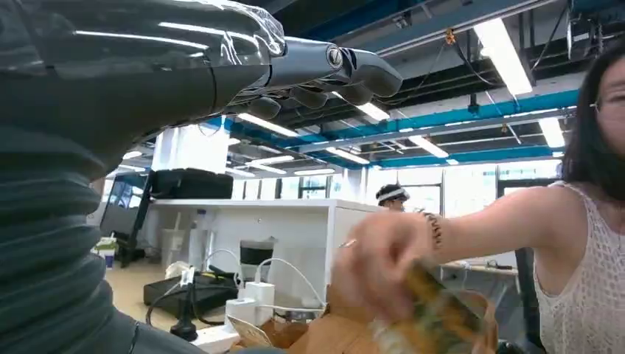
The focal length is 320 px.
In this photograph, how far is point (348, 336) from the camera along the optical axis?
0.38 m

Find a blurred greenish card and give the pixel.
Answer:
[435, 321]

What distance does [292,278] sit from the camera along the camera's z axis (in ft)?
2.71

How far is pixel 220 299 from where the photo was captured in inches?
24.34
